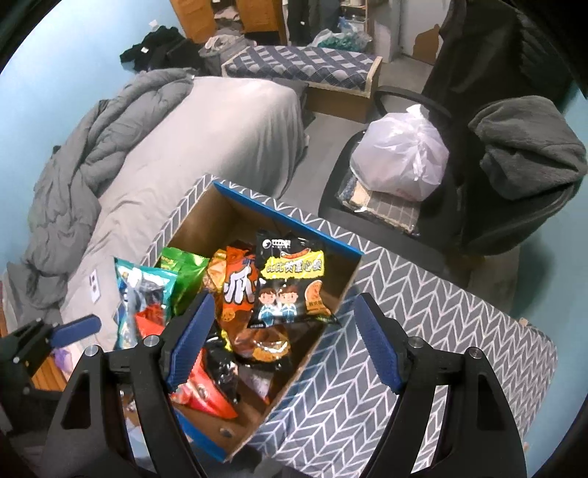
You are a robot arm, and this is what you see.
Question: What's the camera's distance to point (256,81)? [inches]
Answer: approximately 39.4 inches

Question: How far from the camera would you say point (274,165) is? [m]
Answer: approximately 1.093 metres

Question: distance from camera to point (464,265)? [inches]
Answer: approximately 31.4 inches

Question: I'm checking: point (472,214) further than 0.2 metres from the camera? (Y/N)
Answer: Y

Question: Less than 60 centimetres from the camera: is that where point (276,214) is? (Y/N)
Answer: Y

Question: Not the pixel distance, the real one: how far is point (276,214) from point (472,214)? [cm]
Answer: approximately 51.7 centimetres

